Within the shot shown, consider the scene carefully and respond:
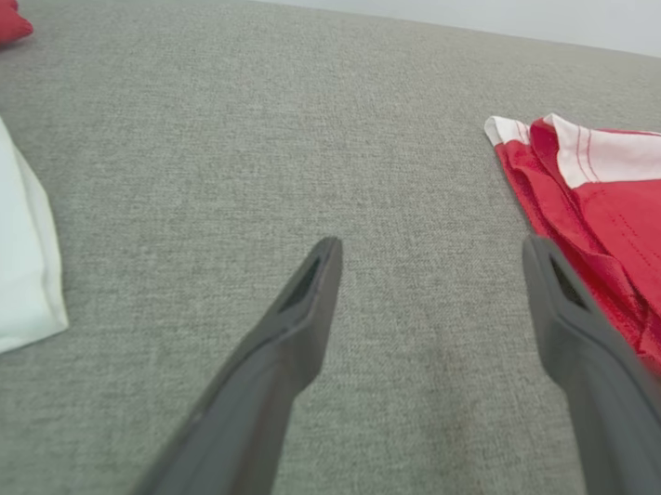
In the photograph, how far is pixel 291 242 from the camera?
15.9cm

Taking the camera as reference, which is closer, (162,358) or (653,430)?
(653,430)

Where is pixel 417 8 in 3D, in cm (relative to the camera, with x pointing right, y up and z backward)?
(9.4, 26.4, -47.6)

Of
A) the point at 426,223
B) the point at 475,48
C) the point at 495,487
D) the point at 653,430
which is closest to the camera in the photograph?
the point at 653,430

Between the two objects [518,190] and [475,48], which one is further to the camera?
[475,48]

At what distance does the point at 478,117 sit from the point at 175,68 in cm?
15.1

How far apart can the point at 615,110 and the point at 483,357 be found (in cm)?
21.6

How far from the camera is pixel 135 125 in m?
0.193

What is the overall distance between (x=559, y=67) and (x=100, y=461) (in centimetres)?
33.4

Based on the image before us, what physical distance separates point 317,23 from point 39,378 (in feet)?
0.793

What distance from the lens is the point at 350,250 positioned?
15.9 centimetres

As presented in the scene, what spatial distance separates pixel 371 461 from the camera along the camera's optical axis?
4.63 inches

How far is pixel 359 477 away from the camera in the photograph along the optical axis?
0.378 ft

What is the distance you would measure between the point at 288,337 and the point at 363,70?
202mm

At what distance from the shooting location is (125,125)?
19.2cm

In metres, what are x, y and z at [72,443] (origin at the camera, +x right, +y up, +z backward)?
(-0.060, -0.046, -0.118)

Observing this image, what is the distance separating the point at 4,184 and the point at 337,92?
138 mm

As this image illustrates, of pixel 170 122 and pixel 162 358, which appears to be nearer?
pixel 162 358

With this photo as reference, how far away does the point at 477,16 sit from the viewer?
1.586 ft

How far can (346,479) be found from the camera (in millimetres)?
115

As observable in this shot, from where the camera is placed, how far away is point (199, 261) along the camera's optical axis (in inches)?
5.97

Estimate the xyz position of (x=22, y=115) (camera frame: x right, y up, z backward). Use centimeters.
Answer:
(-11.6, 5.1, -19.2)

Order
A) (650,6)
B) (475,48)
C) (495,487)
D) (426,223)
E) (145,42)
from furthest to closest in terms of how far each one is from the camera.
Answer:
(650,6), (475,48), (145,42), (426,223), (495,487)
